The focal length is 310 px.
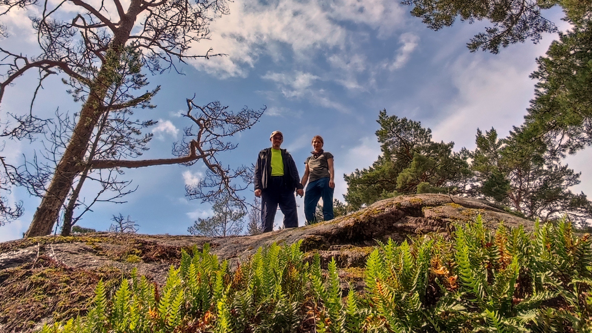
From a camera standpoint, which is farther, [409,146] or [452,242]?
[409,146]

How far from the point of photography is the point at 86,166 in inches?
146

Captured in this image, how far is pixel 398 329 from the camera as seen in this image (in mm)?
1031

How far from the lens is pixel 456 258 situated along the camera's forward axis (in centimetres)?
121

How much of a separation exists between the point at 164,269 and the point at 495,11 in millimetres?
11037

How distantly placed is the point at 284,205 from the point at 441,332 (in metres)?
4.42

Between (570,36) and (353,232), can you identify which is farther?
(570,36)

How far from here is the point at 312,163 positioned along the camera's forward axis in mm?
5906

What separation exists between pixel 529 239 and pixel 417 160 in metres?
10.2

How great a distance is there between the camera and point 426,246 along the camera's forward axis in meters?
1.42

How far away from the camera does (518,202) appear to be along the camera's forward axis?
1417 centimetres

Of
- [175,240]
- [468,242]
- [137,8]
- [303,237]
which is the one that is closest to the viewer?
[468,242]

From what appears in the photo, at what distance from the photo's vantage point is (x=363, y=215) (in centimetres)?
311

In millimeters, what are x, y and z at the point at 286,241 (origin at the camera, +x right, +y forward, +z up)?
(-88, 2848, -686)

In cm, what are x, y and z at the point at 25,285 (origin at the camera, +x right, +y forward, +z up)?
(-189, 217, -83)

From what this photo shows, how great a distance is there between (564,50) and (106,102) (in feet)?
37.0

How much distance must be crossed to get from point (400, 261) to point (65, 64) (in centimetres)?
783

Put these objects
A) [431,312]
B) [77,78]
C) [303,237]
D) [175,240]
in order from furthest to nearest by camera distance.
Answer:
[77,78], [175,240], [303,237], [431,312]

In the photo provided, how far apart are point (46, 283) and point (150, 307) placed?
58.4 inches

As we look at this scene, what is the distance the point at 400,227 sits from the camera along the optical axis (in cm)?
297

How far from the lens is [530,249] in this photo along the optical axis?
127 centimetres

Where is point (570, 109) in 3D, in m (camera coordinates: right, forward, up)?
(6.76, 7.64, 1.41)
